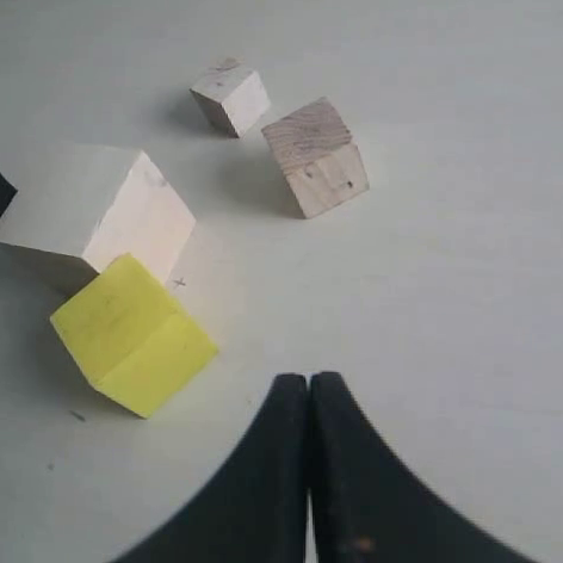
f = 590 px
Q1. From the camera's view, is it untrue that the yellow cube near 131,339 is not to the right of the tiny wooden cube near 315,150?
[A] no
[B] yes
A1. A

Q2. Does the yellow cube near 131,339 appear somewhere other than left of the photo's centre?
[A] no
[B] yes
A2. A

